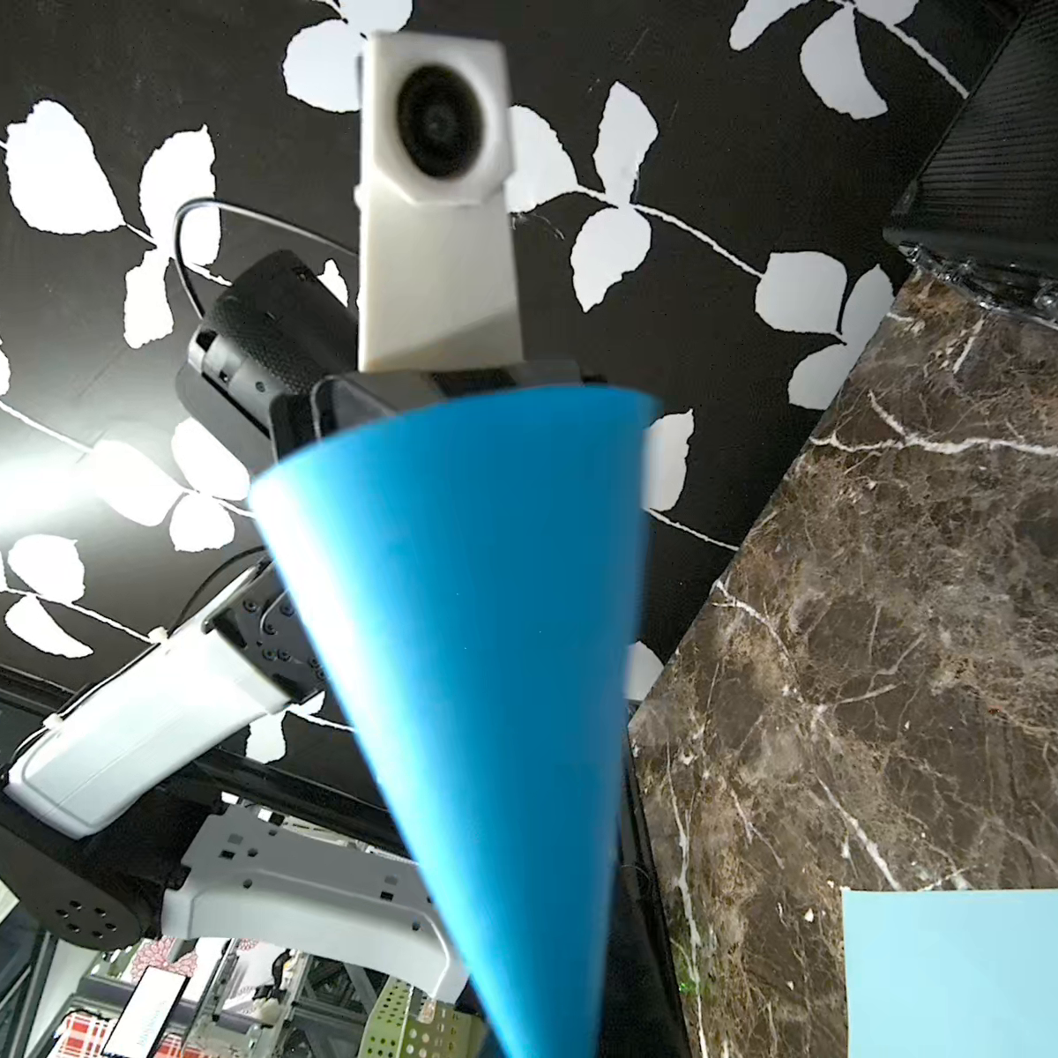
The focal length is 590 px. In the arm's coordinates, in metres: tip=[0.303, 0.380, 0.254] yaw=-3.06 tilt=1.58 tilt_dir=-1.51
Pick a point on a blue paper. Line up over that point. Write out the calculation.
Blue paper: at (964, 967)
Spot straight below the gripper: right of the picture
Offset right in the picture ~ -0.072 m
Offset up in the picture ~ 0.101 m
Picture right, in the arm's axes = (cos(yaw), sin(yaw)) = (cos(-3.06), sin(-3.06)) = (-0.997, -0.082)
Picture up, in the arm's axes = (-sin(yaw), cos(yaw)) = (0.082, -0.997)
Move = offset right * picture right + offset up * picture up = -0.072 * (-0.997, -0.082) + 0.101 * (0.082, -0.997) = (0.080, -0.095) m
Target = tip + move = (0.303, 0.380) + (0.080, -0.095) = (0.383, 0.285) m
Length of the move = sqrt(0.080**2 + (-0.095)**2) = 0.124 m
Lined up to begin with (within 0.02 m)? 0.124 >= 0.02, so no
